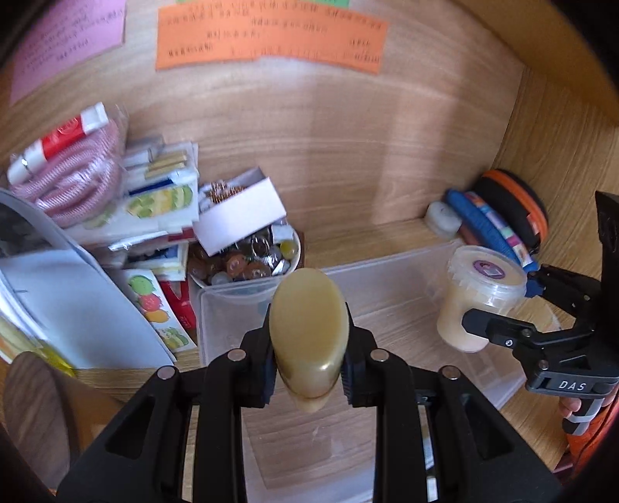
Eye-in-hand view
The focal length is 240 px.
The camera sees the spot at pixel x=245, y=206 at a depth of 6.7 inches.
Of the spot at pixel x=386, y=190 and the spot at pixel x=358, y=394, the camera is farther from the spot at pixel x=386, y=190.
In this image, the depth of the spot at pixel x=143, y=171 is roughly 5.0 inches.
